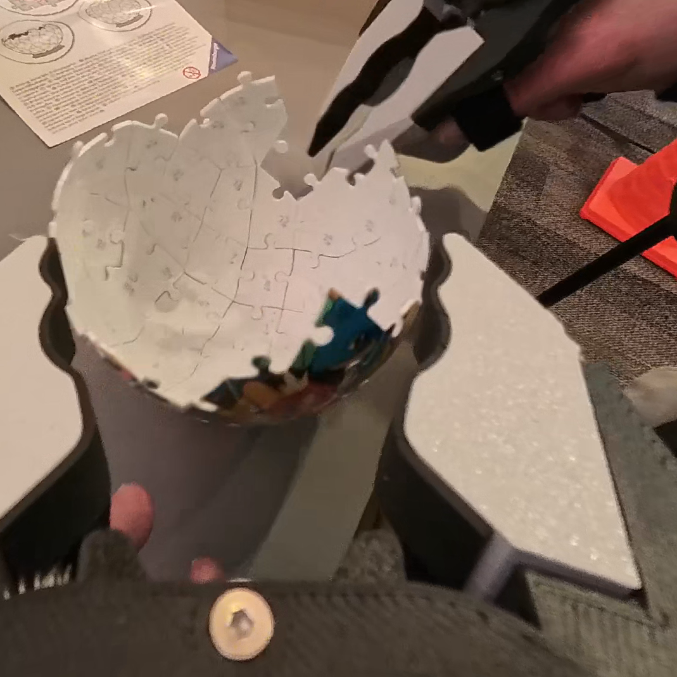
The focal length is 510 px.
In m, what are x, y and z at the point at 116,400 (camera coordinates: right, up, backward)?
(-0.096, -0.025, -0.209)

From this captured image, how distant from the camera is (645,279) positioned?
1424 millimetres

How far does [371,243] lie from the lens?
0.630 ft

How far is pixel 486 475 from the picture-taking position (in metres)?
0.075

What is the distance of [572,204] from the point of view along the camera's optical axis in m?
1.486

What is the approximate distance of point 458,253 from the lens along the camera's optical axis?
0.117 m

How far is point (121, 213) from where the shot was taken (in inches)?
6.43

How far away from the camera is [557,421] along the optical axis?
3.29 inches

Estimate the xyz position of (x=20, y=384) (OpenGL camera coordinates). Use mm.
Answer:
(-50, -7, -73)

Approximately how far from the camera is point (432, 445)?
7.7 cm

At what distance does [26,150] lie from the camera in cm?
24.4

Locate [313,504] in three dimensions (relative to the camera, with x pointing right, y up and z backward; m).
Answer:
(-0.013, -0.064, -0.218)

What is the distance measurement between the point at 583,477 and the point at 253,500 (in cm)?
15.7
